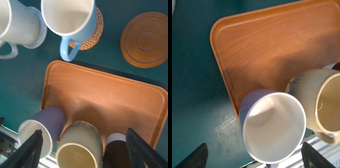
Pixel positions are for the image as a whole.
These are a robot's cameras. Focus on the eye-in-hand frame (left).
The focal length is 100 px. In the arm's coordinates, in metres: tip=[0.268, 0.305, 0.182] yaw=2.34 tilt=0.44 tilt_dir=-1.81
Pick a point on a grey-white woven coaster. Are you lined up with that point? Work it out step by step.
Grey-white woven coaster: at (40, 34)
Where the gripper would land: (96, 93)
Offset right in the picture: about -0.157 m
Offset up in the picture: about 0.150 m
Picture right, in the arm's axes = (cos(yaw), sin(yaw)) = (cos(2.34), sin(2.34)) = (-0.696, 0.718)
Picture up, in the arm's axes = (-sin(yaw), cos(yaw)) = (-0.718, -0.696)
Move = offset right * picture right + offset up * picture up = -0.157 * (-0.696, 0.718) + 0.150 * (-0.718, -0.696) = (0.002, -0.217) m
New position = tip + move = (0.268, 0.305) + (0.002, -0.217) = (0.270, 0.088) m
Length of the move = sqrt(0.002^2 + (-0.217)^2) = 0.217 m
Lined up (within 0.02 m)? 0.217 >= 0.02, so no
